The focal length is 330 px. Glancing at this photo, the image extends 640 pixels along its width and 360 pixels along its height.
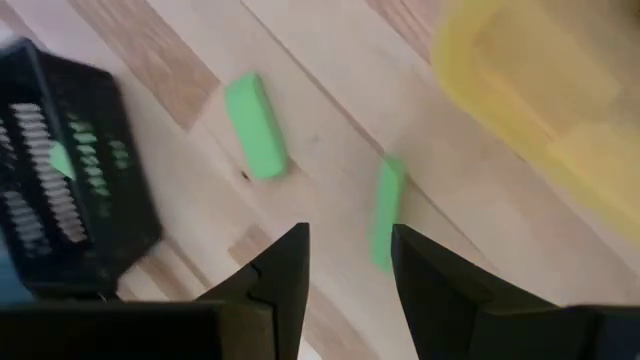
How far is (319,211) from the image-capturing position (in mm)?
192

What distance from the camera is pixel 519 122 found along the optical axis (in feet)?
0.466

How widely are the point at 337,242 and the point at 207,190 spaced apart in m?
0.096

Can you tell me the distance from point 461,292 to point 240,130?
0.153 m

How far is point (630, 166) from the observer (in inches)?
5.17

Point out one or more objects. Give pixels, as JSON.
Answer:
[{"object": "black slotted basket", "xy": [70, 180]}]

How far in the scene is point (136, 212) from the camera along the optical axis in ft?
0.748

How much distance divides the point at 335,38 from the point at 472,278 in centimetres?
13.5

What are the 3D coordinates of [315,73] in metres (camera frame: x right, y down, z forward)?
(-0.003, -0.057, 0.171)

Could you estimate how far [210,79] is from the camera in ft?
0.645

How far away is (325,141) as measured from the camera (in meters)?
0.179

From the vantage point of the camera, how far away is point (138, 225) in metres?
0.228

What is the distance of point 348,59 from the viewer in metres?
0.163

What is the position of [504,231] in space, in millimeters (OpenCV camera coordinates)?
(90, 24, 157)

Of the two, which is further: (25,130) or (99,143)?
(25,130)

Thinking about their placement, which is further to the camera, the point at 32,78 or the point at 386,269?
the point at 32,78

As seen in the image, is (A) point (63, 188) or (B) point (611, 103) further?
(A) point (63, 188)

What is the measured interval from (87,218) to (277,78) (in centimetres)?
14.2
